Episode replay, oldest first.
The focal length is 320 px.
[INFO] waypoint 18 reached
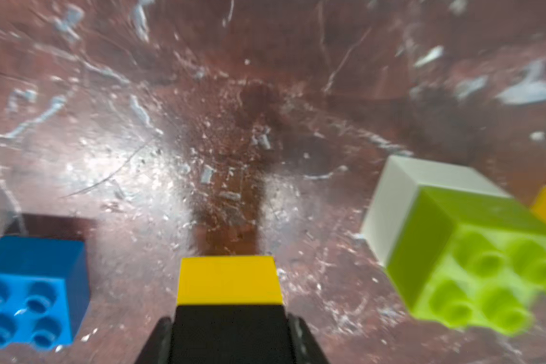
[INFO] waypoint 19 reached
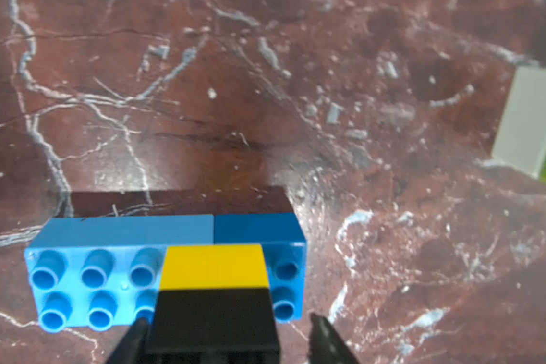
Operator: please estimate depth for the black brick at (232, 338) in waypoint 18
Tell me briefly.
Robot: Its depth is about 8.1 cm.
